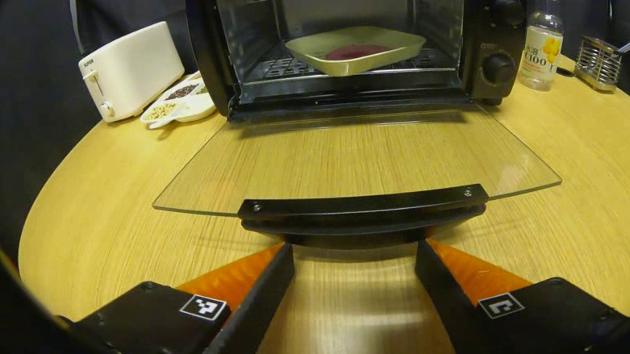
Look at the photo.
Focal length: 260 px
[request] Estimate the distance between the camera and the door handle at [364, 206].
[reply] Approximately 0.123 m
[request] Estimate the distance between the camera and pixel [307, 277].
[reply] Approximately 0.153 m
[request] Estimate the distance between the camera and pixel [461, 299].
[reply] Approximately 0.080 m
